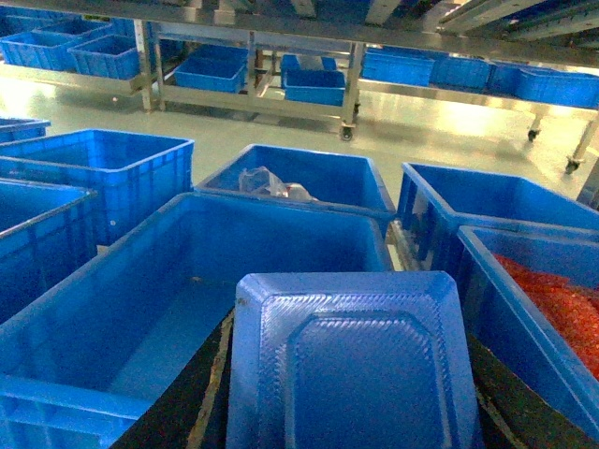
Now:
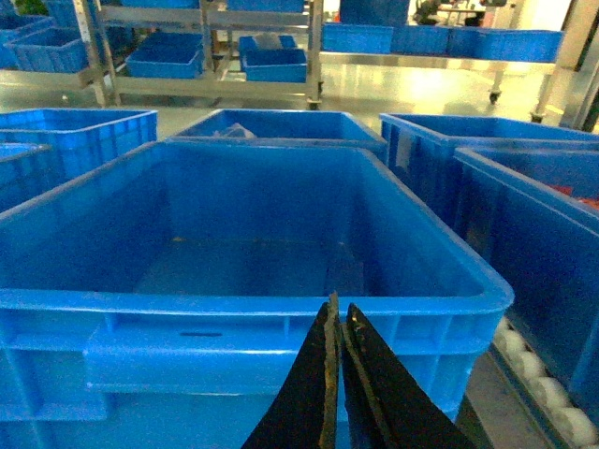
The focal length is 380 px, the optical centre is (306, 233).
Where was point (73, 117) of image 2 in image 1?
[119, 138]
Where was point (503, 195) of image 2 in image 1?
[491, 292]
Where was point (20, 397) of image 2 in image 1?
out of view
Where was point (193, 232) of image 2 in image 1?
[210, 274]
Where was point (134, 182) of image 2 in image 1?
[162, 237]
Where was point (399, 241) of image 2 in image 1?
hidden
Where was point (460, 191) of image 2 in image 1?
[460, 268]
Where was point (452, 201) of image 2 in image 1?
[453, 272]
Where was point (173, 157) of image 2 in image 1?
[200, 208]
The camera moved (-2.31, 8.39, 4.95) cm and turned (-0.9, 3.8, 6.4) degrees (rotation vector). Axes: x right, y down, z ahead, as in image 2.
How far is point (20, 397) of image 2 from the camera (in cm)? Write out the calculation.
Same point in image 1: out of view, so can't triangulate
Estimated depth: about 19.2 cm
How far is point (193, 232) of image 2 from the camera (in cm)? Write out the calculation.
Same point in image 1: (210, 274)
Lens distortion: small
Without the rotation = (210, 274) rotated by (0.9, -3.8, -6.4) degrees = (188, 281)
Parallax in y = 281 - 232 = 49 px
Pixels from centre = 281 - 233 = 48 px
Depth = (focal length * move down - pixels from centre * move ahead) / parallax = (380 * 8.39 - 48 * 4.95) / 49 = (3188.2 - 237.6) / 49 = 2950.6 / 49 = 60.2 cm
